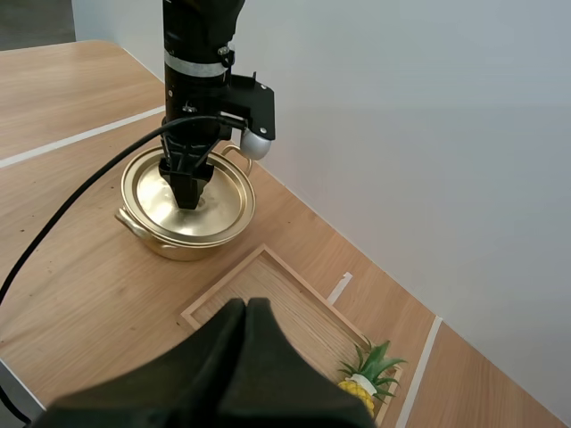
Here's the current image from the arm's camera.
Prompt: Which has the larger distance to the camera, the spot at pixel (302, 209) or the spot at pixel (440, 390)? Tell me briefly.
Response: the spot at pixel (302, 209)

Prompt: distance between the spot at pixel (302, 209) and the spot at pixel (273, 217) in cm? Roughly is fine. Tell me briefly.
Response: roughly 6cm

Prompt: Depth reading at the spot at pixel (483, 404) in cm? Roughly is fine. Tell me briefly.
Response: Roughly 51cm from the viewpoint.

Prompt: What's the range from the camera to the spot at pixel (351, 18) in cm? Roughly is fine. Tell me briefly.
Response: Maybe 43cm.

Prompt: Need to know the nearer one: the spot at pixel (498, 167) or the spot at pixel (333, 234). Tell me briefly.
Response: Looks like the spot at pixel (498, 167).

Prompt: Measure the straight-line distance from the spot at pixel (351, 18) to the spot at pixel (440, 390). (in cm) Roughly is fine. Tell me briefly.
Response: Roughly 52cm.

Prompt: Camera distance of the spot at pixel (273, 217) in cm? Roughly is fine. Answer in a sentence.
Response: The depth is 58cm.

